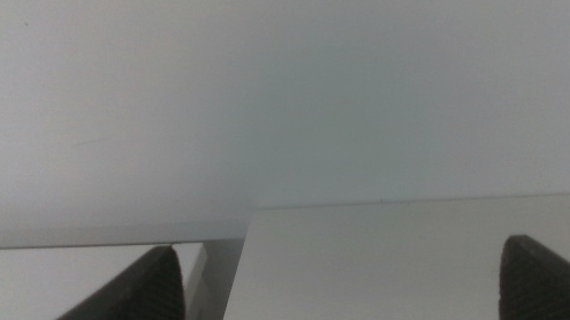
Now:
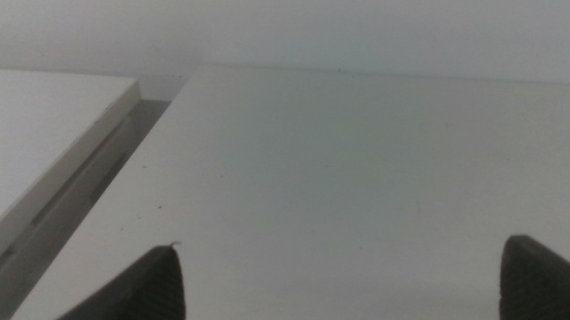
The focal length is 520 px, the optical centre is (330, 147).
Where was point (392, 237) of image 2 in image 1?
out of view
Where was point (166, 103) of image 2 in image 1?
[235, 242]
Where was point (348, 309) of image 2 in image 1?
out of view
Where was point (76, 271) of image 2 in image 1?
out of view
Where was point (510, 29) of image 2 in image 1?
[550, 154]
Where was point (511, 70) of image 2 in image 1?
[556, 186]
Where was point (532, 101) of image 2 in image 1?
out of view
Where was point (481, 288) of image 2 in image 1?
out of view
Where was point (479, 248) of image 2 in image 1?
out of view
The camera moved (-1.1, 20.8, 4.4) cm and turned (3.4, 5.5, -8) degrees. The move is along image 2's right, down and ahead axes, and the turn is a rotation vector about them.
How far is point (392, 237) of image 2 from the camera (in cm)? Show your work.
Same point in image 1: out of view, so can't triangulate
Depth ≈ 36.5 cm
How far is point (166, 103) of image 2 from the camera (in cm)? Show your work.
Same point in image 1: (235, 242)
Lens distortion: small
Without the rotation = (235, 242) rotated by (-3.4, -5.5, 8) degrees = (166, 259)
Disparity in y = 259 − 103 = 156 px
Pixels from centre = 259 − 147 = 112 px
Depth = (focal length × move down − pixels from centre × move ahead) ÷ disparity = (520 × 20.8 − 112 × 4.4) ÷ 156 = (10816 − 492.8) ÷ 156 = 10323.2 ÷ 156 = 66.2 cm
